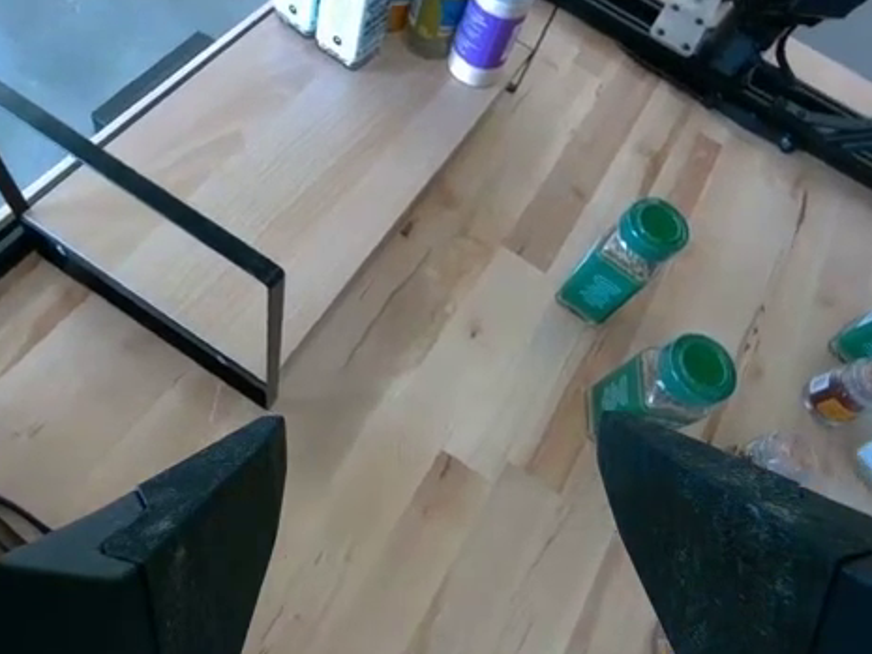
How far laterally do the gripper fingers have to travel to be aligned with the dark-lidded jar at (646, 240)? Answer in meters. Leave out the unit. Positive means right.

0.165

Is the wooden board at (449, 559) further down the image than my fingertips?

yes

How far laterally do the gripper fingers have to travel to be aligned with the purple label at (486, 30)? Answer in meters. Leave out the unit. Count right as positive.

0.071

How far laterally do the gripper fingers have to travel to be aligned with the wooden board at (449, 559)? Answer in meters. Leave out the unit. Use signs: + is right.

0.033

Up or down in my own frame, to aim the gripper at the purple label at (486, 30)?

up

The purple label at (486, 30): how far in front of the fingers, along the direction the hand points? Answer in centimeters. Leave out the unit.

42.7

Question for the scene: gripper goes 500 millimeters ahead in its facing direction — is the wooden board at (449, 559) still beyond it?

no

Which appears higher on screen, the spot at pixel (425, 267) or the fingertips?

the spot at pixel (425, 267)

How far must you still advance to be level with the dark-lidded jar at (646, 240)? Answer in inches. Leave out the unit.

11.9

